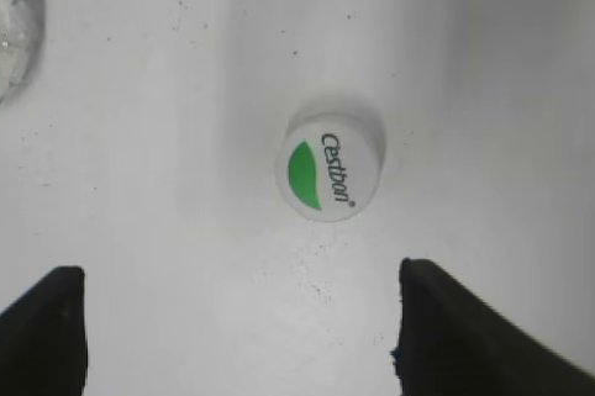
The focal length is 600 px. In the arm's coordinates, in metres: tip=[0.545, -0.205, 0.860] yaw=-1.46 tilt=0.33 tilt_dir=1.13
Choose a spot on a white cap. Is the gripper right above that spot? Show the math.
White cap: at (328, 164)
Going straight down, the gripper lands at: (297, 218)
Offset right in the image ≈ 0.009 m
Offset up in the image ≈ 0.017 m
Image right, in the arm's axes = (cos(yaw), sin(yaw)) = (cos(-1.46), sin(-1.46)) = (0.111, -0.994)
Image up, in the arm's axes = (-sin(yaw), cos(yaw)) = (0.994, 0.111)
Move = offset right * image right + offset up * image up = 0.009 * (0.111, -0.994) + 0.017 * (0.994, 0.111) = (0.018, -0.007) m
New position = tip + move = (0.545, -0.205) + (0.018, -0.007) = (0.563, -0.212) m
Length of the move = sqrt(0.018^2 + (-0.007)^2) = 0.019 m
Lined up (within 0.02 m)? 0.019 < 0.02, so yes
